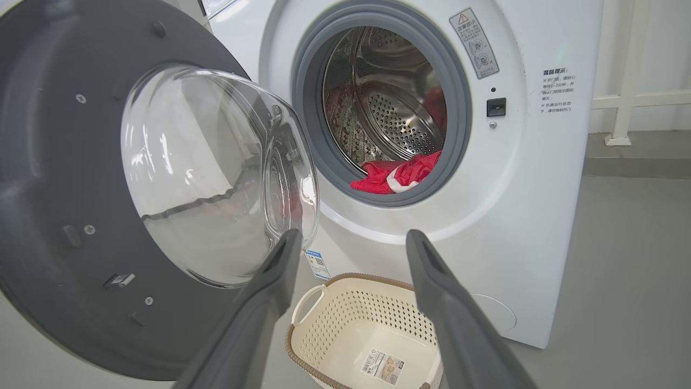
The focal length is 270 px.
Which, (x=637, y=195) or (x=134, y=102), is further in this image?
(x=637, y=195)

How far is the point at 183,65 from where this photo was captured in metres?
0.257

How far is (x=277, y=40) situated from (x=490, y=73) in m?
0.333

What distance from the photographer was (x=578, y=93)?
24.4cm

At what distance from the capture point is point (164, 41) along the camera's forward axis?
0.242m

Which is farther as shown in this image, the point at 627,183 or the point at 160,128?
the point at 627,183

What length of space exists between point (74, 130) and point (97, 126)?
0.61 inches

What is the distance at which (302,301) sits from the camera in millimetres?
501

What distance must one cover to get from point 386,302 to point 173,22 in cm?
56.6

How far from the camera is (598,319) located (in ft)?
1.497

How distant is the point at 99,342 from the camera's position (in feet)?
0.569

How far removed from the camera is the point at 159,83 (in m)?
0.225

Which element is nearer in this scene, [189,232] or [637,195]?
[189,232]

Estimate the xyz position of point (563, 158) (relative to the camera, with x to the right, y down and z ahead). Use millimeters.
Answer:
(236, -39, 277)

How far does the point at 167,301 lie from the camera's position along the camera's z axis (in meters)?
0.215

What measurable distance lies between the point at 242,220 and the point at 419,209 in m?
0.292

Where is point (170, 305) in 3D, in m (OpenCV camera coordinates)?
(-0.150, 0.095, 0.218)
